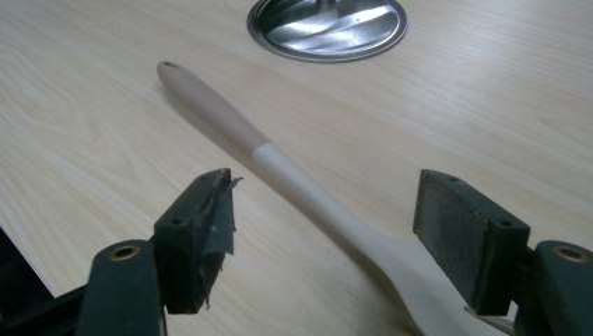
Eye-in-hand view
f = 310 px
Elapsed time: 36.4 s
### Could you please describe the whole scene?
A long beige utensil with a darker, brownish handle lies diagonally across a light wood-grain surface. Part of a shiny, rounded metal object is visible at the top of the view. Two dark gripper fingers reach in from the left and right, and the left one has ragged, torn material on its inner side.

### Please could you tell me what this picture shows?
The picture shows a beige kitchen utensil lying on a light wood-grain surface between two dark gripper fingers, with a shiny metal object behind it.

### What is the depth value of the spatula seen at 308,189 (m)? Return JSON.
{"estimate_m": 0.166}

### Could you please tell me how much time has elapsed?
The elapsed time is 36.4 seconds.

